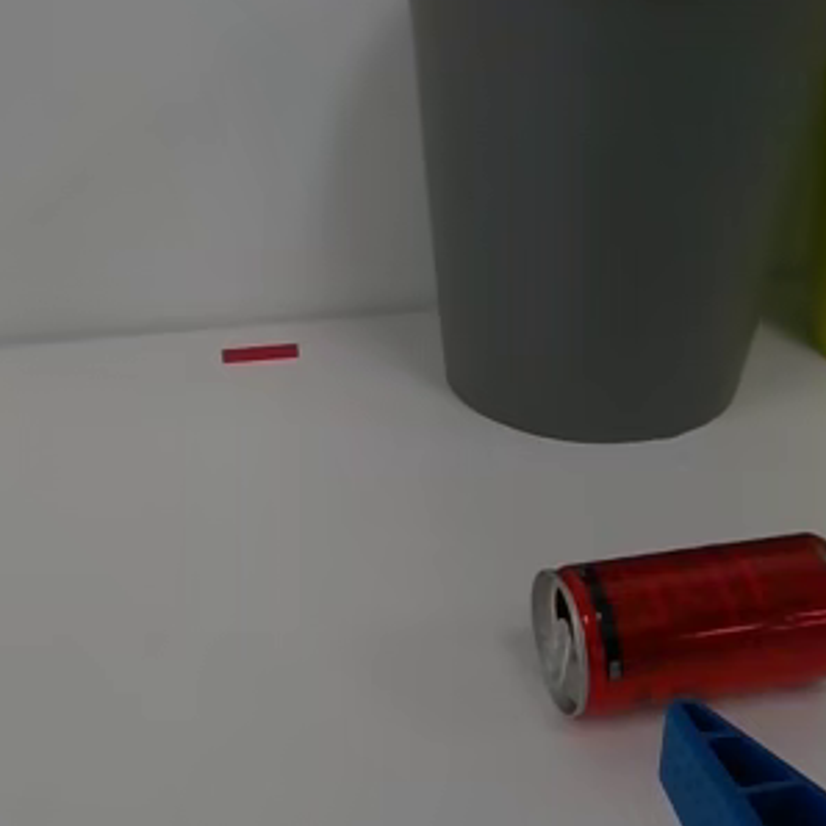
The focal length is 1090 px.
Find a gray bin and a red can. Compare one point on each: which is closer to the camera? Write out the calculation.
Gray bin: pixel (608, 145), depth ≈ 45.2 cm
Red can: pixel (710, 622), depth ≈ 36.2 cm
Depths: 36.2 < 45.2
Closer: red can
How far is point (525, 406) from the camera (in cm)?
54.1
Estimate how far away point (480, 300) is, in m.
0.532
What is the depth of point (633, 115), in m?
0.442
